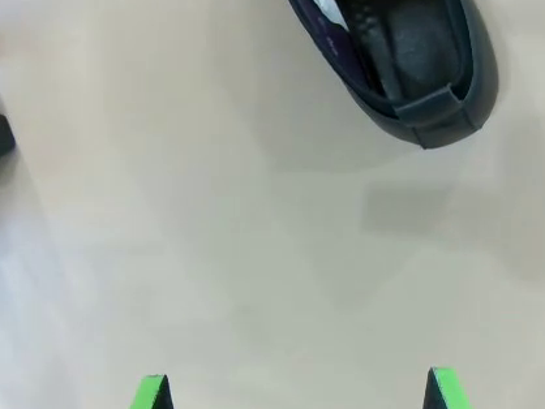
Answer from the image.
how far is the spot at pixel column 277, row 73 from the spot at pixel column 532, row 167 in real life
Approx. 17.0cm
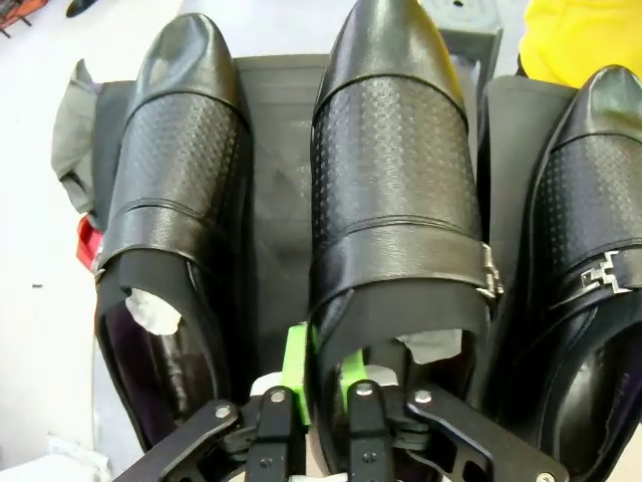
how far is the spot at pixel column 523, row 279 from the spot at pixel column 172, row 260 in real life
Approx. 19.6cm
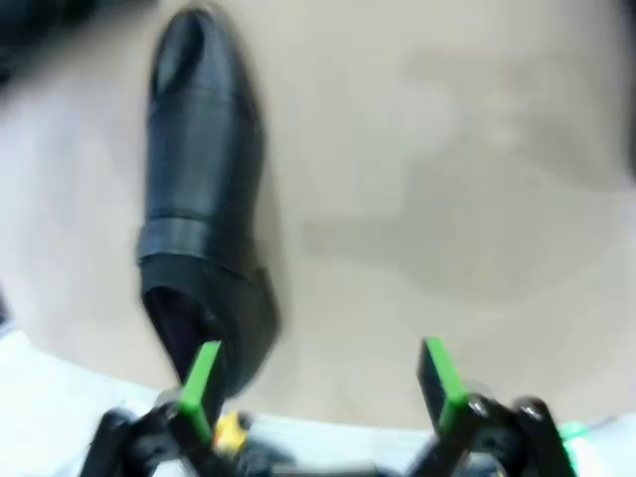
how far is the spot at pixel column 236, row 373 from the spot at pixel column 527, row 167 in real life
Approx. 24.0cm
